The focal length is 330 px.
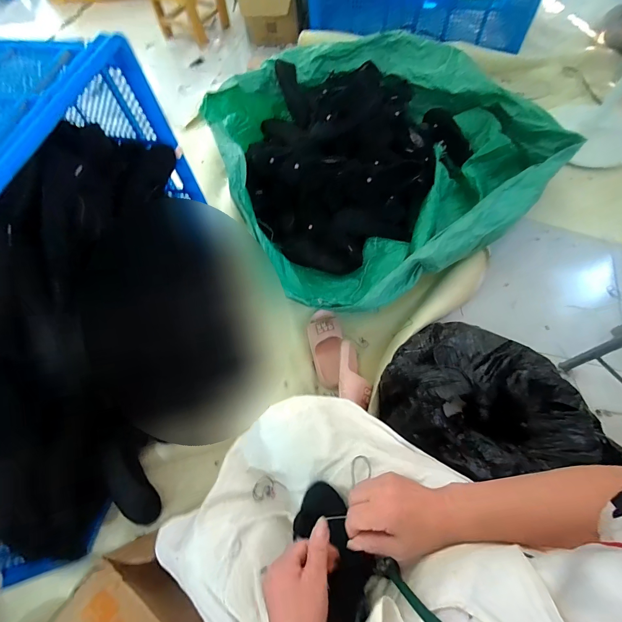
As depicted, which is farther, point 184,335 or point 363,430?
point 184,335

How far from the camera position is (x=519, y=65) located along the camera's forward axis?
147.4cm

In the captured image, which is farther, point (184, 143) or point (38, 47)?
point (184, 143)

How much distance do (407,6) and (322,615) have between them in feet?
6.705

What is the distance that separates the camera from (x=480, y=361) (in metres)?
0.819

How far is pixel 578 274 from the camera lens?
1106mm

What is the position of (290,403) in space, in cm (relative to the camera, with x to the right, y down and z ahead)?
(-3.4, 15.4, 53.9)

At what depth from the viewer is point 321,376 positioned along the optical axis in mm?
973

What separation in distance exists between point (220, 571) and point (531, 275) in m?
1.164

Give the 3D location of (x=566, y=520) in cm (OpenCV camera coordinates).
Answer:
(25.4, 20.8, 32.4)

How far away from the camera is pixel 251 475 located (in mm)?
560

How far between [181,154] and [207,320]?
1.581 ft

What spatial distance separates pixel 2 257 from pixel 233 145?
0.669 metres

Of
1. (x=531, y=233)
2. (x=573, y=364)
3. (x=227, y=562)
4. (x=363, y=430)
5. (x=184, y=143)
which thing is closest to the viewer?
(x=227, y=562)

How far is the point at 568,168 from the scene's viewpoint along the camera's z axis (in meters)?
1.351

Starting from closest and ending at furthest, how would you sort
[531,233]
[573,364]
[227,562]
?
1. [227,562]
2. [573,364]
3. [531,233]

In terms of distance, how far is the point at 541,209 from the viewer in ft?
4.714

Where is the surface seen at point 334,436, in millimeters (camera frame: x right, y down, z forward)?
(36, 194, 503)

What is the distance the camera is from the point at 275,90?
1.342m

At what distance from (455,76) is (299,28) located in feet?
3.003

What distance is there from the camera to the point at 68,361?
2.413 ft

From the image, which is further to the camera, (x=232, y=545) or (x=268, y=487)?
(x=268, y=487)

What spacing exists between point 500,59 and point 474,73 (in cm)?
43.4
